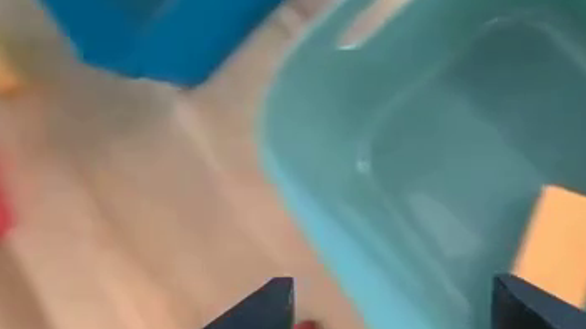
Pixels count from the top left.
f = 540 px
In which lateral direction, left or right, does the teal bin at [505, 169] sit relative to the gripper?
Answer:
right
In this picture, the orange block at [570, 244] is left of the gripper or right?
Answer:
right
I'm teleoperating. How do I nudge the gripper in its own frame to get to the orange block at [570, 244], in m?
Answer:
0.080 m to the right, then 0.036 m down, then 0.106 m forward
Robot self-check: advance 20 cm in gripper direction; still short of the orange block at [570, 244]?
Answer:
no
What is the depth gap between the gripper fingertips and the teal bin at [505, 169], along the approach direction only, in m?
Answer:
~0.142 m
